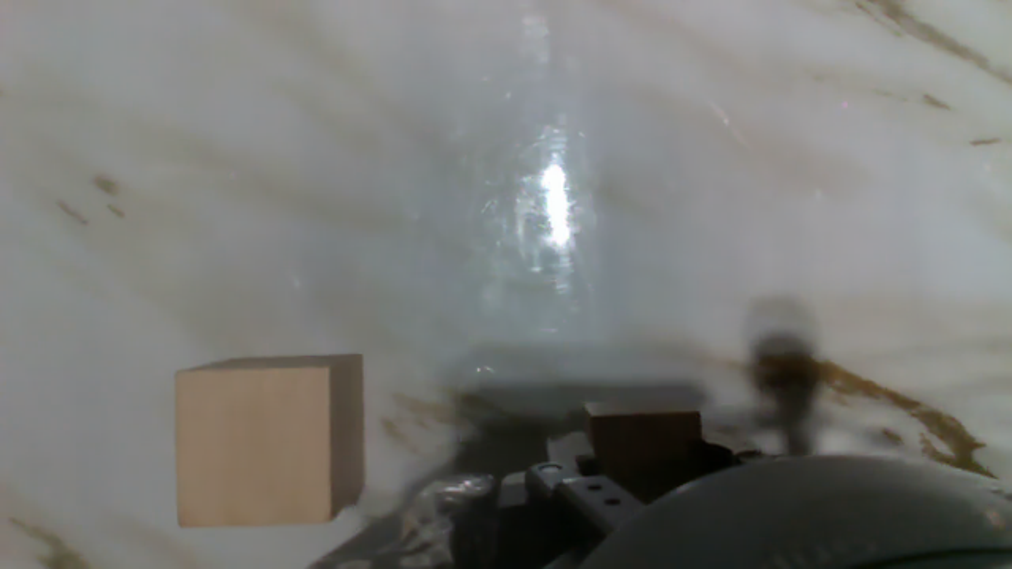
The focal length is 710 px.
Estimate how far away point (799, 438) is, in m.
0.28
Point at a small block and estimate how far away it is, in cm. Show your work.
Location: (269, 410)
Edge pixels: (175, 444), (363, 438)
Size in pixels = √((363 - 175)² + (444 - 438)²) = 188 px
Real size ≈ 6.3 cm
Depth = focal length × real size / size in pixels = 710 × 6.3 / 188 = 23.8 cm
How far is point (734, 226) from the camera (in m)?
0.28
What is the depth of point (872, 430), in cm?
27.7
